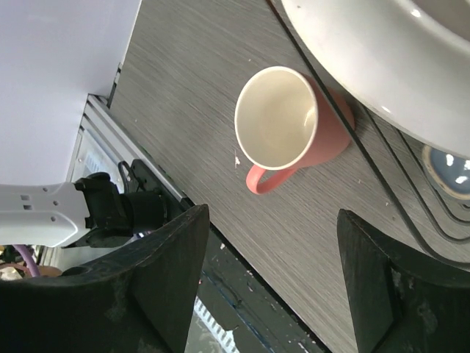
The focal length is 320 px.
Suppose the plate located at (440,81) gets nudged to the right in the picture; would it end up more centred? no
Would tapping the plate located at (440,81) from the right move it closer to the middle of the image? yes
